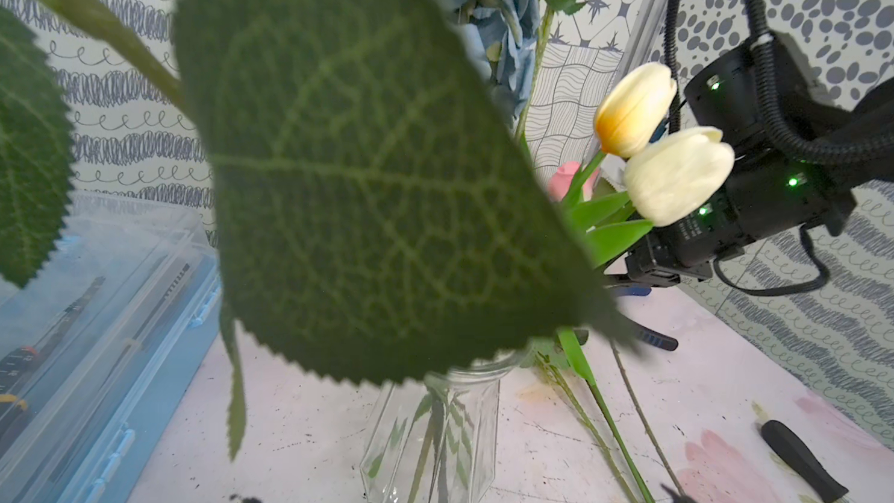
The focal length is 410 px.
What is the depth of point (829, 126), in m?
0.253
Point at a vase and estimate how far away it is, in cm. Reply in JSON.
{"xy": [429, 459], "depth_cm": 27.7}
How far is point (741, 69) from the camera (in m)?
0.279
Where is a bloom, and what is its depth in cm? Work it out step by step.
Position in the image: (674, 175)
Edge pixels: (659, 140), (701, 204)
Size in pixels = √((701 − 659)² + (204 − 140)²) = 77 px
Actual size ≈ 3.3 cm
Depth = focal length × actual size / size in pixels = 410 × 3.3 / 77 = 17.6 cm
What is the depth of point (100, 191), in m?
0.427
